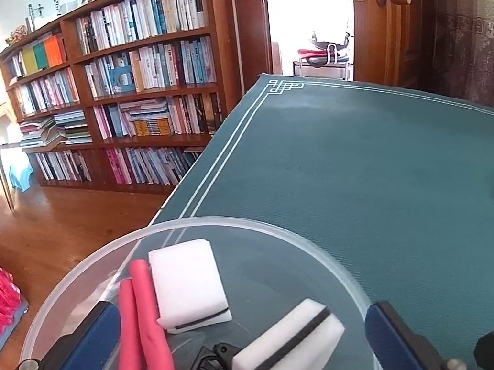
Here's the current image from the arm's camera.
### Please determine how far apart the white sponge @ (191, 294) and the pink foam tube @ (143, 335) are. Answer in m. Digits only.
0.041

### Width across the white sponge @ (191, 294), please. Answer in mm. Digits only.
43

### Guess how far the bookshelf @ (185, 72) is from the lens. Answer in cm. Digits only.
114.8

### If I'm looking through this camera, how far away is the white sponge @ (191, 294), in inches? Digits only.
7.1

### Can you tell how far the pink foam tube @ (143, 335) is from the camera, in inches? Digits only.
6.3

